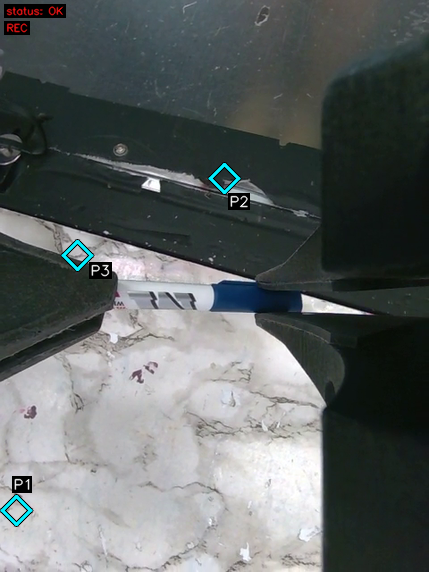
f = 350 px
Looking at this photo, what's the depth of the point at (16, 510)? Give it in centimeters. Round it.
From the lens, the point at (16, 510) is about 23 centimeters away.
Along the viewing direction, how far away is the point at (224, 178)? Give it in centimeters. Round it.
The range from the camera to the point at (224, 178) is 29 centimeters.
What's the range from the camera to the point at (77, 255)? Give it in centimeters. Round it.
Relative to the camera, the point at (77, 255) sits at a depth of 28 centimeters.
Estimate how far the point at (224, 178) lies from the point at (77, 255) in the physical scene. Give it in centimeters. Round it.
Between the point at (77, 255) and the point at (224, 178), the distance is 13 centimeters.
